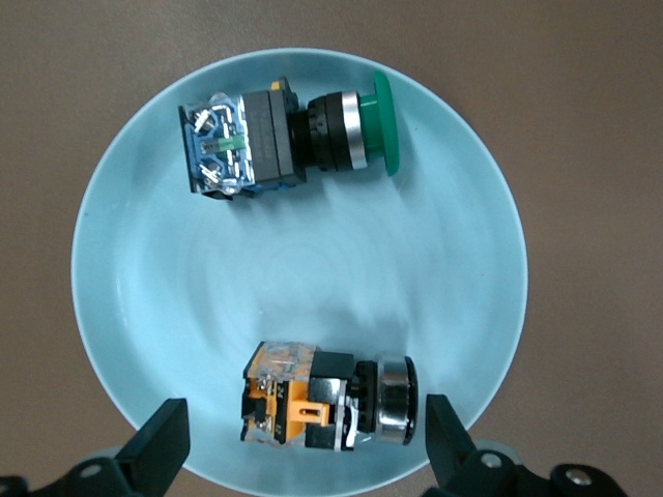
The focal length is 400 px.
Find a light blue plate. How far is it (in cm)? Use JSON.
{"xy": [365, 263], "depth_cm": 17.6}
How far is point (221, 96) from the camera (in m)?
0.146
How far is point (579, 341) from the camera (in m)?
0.177
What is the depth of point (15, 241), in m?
0.185
